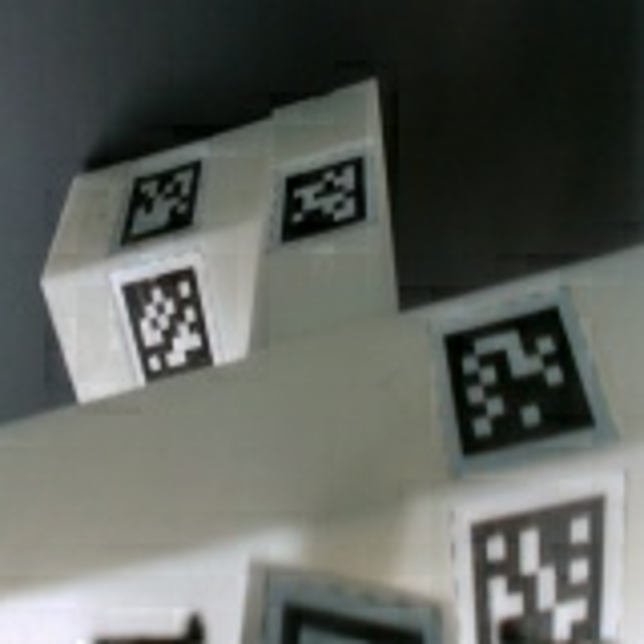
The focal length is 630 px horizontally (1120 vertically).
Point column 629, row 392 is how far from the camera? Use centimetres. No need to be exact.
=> Roughly 10 centimetres
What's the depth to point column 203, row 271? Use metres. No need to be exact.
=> Roughly 0.16 metres
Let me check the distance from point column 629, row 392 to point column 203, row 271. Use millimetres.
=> Roughly 101 millimetres
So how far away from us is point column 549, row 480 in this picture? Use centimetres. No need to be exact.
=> Roughly 10 centimetres
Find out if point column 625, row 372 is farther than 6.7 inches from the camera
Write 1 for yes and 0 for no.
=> 0
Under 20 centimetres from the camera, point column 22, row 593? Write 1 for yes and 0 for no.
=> 1
